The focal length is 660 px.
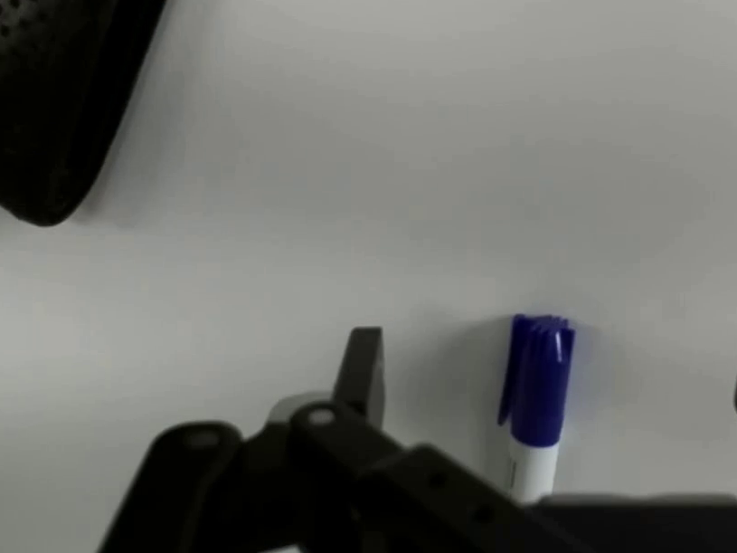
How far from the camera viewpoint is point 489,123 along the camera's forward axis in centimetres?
18.6

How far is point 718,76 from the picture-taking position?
168 mm

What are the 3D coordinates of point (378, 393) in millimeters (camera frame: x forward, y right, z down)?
(139, 2, 24)

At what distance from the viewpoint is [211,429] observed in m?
0.112

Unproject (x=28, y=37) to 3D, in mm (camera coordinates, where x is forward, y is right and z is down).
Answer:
(182, -87, -62)

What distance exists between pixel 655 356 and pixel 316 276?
0.108 m

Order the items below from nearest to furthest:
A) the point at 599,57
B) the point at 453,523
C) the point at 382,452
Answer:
the point at 453,523
the point at 382,452
the point at 599,57

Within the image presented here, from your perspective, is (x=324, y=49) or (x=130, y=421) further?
(x=130, y=421)

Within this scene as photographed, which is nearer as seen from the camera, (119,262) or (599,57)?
(599,57)

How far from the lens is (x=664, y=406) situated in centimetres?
19.9

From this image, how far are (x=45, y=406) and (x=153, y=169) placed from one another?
0.099m

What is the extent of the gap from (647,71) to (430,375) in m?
0.112

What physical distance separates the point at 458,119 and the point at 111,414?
0.158m

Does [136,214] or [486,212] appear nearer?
[486,212]

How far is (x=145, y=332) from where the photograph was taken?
9.15 inches

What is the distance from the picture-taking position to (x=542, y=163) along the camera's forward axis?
0.611 feet

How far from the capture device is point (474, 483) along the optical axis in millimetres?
90

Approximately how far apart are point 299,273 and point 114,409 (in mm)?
87

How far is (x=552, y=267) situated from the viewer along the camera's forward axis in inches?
7.69

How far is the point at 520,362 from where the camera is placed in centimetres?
20.2

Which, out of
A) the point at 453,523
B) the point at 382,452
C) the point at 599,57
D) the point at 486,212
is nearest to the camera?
the point at 453,523

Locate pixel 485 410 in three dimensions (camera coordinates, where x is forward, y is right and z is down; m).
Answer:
(0.214, 0.038, 0.044)

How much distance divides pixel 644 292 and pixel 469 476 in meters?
0.123
